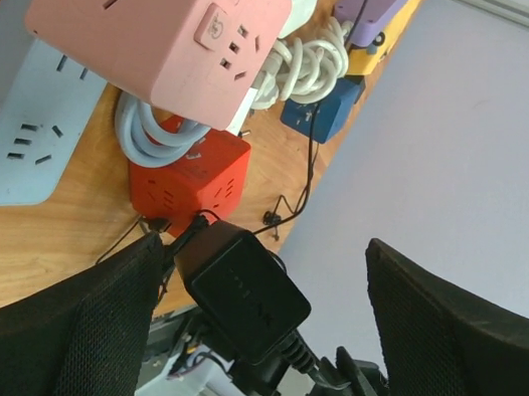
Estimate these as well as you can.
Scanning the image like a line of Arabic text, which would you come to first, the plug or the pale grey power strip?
The plug

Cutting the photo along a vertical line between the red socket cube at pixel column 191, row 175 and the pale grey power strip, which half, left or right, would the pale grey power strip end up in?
Left

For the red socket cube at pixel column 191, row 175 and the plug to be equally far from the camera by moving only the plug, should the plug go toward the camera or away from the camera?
Away from the camera

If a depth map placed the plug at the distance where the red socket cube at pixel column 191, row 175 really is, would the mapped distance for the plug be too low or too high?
Too high

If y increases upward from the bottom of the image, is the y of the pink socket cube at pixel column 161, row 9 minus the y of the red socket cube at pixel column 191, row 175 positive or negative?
Positive

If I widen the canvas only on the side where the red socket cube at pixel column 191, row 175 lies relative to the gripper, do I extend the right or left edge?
Left

